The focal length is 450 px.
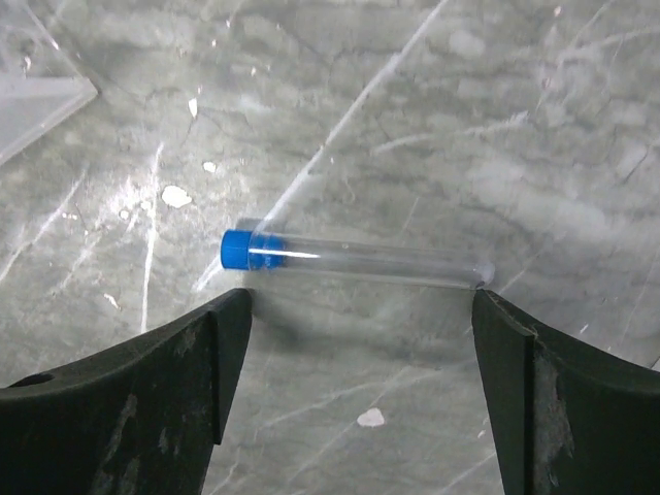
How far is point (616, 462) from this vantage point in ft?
0.199

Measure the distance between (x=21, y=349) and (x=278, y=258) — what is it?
4.12 inches

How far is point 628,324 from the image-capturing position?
0.475 feet

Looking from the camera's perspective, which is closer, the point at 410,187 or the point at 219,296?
the point at 410,187

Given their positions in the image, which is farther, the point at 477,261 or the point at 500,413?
the point at 477,261

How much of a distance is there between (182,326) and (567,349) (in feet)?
0.294

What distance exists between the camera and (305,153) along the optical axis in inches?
5.36

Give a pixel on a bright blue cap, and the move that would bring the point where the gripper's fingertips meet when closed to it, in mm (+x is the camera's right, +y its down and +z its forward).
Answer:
(238, 250), offset (-39, -17, -6)

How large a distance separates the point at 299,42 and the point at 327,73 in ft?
0.036

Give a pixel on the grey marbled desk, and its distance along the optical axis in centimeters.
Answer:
(572, 124), 12.4 centimeters

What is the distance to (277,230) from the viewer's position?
0.146 metres

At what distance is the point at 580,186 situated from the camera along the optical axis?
130 millimetres

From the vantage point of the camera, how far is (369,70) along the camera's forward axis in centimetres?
12.5

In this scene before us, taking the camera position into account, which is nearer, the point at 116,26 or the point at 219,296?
the point at 116,26

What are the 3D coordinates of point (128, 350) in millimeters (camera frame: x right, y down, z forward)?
(-43, 22, 101)

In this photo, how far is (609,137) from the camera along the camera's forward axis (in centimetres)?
12.4

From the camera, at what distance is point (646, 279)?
13.8 centimetres

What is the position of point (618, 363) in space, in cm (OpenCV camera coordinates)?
(5.4, 2.2, 7.9)

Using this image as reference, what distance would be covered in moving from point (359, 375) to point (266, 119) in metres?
0.095
